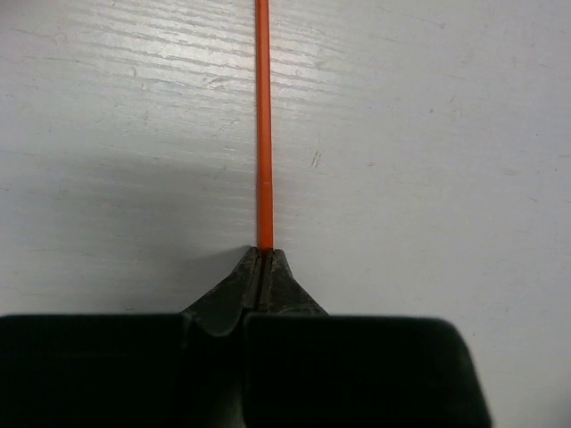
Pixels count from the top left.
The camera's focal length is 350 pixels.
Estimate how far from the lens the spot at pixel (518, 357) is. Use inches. 8.1 in
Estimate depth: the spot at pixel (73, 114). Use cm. 12.0 cm
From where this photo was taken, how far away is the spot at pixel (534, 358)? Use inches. 8.2 in
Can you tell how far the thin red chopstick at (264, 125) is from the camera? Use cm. 13.6 cm
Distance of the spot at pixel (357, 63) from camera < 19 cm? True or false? true
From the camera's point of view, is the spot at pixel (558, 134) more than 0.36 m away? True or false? false
